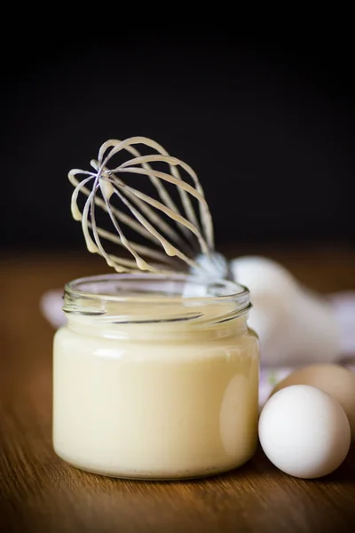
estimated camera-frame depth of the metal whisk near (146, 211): 0.548 m
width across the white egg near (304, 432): 0.040 m
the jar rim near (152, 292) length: 0.085 m
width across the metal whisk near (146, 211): 0.060 m
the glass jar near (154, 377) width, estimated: 0.089 m
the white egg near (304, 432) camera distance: 0.473 m
